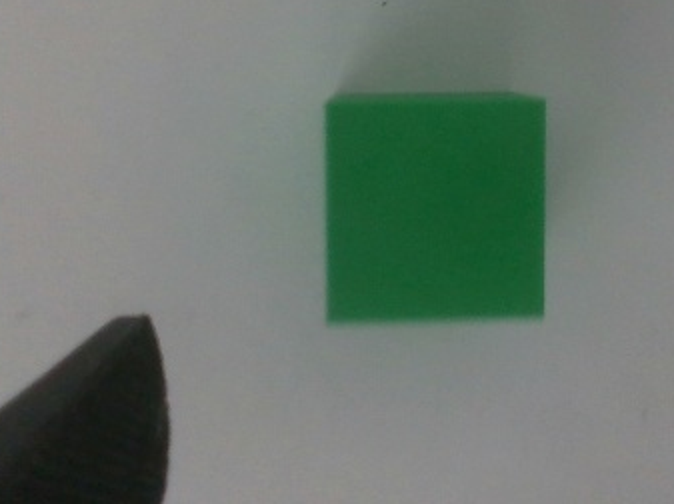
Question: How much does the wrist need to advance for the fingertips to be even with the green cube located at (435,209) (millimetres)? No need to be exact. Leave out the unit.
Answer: 74

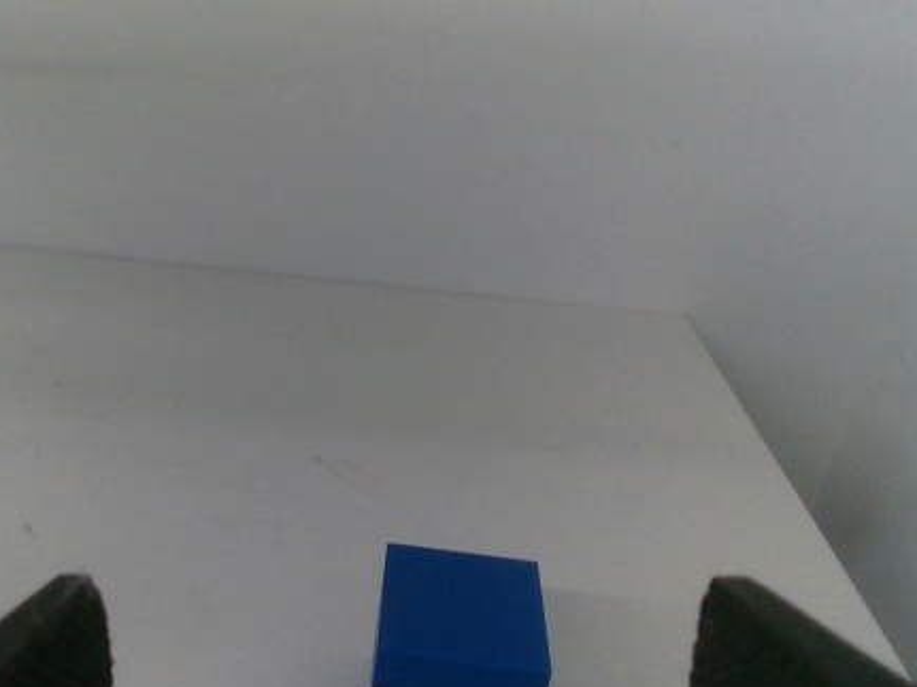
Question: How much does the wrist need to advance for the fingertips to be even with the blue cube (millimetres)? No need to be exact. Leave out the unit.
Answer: 124

